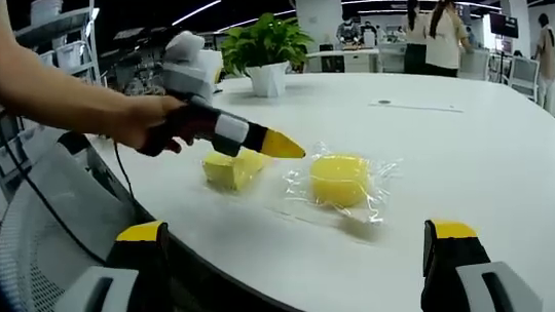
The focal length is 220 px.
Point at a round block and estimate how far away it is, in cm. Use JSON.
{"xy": [340, 180], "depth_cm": 24.5}
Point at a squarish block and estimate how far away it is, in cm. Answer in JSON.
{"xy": [230, 167], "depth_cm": 30.0}
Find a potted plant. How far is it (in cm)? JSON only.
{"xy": [264, 55], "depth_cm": 76.9}
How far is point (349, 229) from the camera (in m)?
0.218
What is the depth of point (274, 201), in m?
0.279
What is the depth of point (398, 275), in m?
0.150
